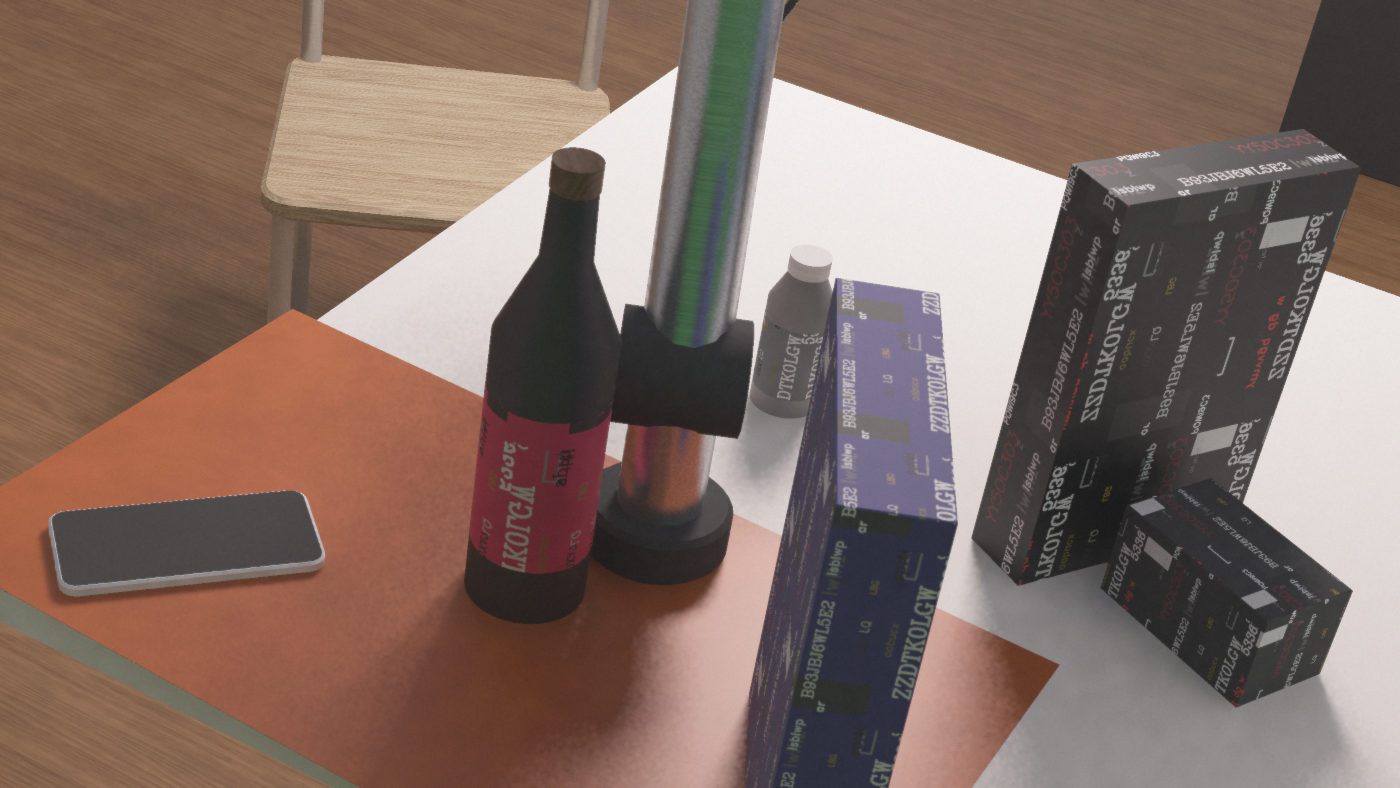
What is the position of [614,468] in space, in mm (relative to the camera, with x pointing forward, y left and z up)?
(1409, 56, -49)

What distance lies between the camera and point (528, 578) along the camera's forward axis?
130.1 centimetres

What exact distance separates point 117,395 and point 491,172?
67.4 centimetres

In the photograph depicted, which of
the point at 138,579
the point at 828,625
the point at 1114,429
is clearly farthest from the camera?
the point at 1114,429

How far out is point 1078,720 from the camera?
1.321m

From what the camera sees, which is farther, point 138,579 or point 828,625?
point 138,579

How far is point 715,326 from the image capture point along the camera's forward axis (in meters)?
1.302

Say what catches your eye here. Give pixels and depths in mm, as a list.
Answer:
- phone (184,542): 1325 mm

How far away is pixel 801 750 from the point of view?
41.22 inches

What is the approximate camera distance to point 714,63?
125.5cm

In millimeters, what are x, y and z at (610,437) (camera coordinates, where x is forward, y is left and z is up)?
(1499, 62, -30)

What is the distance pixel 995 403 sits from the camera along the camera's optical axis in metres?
1.608

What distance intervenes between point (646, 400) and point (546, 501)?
0.292 feet

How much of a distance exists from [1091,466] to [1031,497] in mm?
43

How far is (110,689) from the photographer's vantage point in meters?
2.534

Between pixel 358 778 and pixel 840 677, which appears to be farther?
pixel 358 778

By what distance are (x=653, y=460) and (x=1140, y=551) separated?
32.4 cm

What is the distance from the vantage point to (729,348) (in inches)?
51.33
